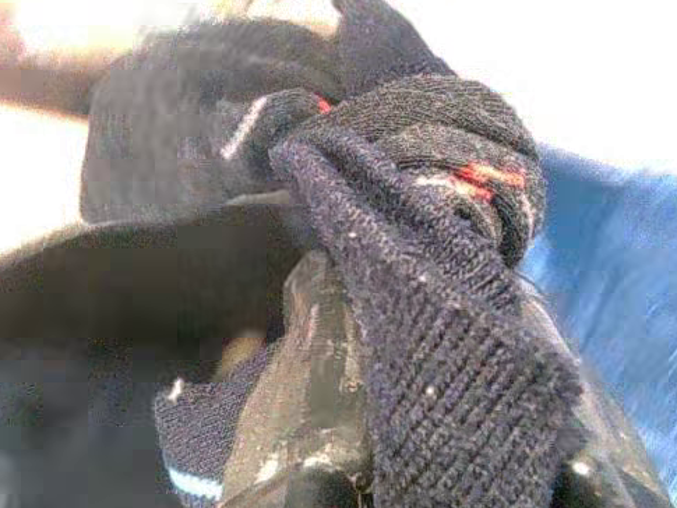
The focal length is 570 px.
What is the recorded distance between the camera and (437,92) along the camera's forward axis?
8.1cm

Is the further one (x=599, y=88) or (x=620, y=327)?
(x=620, y=327)

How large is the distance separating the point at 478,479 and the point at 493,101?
52 millimetres

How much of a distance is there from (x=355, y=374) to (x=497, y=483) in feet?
0.057

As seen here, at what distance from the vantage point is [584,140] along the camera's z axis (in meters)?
0.318

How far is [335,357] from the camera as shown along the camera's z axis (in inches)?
2.45

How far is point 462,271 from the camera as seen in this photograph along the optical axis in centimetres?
6.1

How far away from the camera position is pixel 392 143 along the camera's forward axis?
7.4cm

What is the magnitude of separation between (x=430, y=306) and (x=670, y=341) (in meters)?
0.391

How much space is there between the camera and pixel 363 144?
0.072 meters

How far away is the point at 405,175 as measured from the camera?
6.6 centimetres

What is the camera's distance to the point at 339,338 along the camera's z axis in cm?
6.3

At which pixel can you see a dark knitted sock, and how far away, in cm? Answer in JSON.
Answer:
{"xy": [425, 242], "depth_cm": 6.2}

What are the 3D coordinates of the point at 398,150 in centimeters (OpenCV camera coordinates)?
(0.8, -1.3, 7.4)

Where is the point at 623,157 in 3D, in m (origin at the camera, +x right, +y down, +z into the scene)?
(0.161, -0.055, 0.315)

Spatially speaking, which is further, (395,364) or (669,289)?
(669,289)

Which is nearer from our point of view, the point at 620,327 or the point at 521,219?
the point at 521,219

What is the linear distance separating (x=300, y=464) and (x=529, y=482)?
0.022 m
